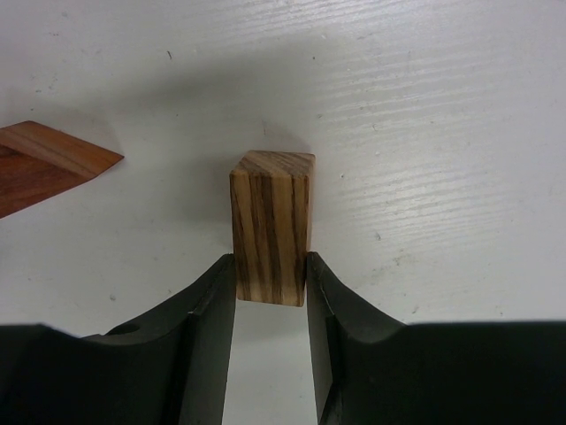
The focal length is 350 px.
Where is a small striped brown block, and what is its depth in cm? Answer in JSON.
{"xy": [270, 181], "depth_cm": 12.9}
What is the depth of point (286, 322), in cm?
19.4
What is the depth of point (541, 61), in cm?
13.5
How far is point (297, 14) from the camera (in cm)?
12.9
